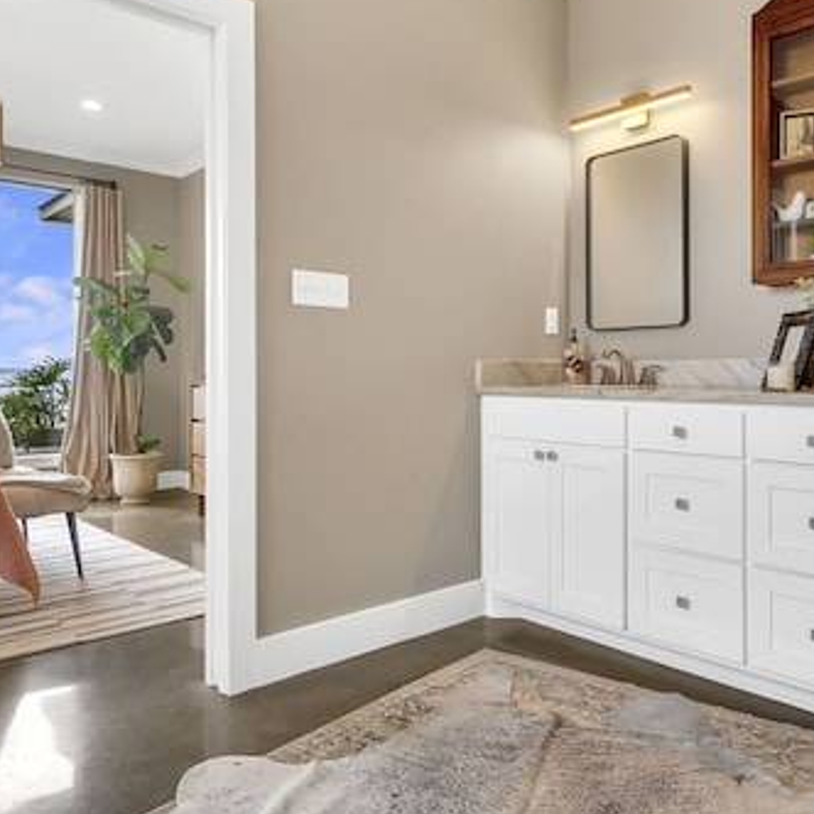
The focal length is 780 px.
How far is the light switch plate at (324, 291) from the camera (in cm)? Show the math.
Endpoints: (291, 287), (350, 292)
Actual span ≈ 20.2 cm
Span in pixels = √((350 − 291)² + (292 − 287)²) = 59 px
Distance = focal length × actual span / span in pixels = 780 × 20.2 / 59 = 267.1 cm
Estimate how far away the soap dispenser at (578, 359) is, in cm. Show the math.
Endpoints: (574, 328), (574, 384)
Actual span ≈ 24.7 cm
Span in pixels = 384 − 328 = 56 px
Distance = focal length × actual span / span in pixels = 780 × 24.7 / 56 = 344.0 cm
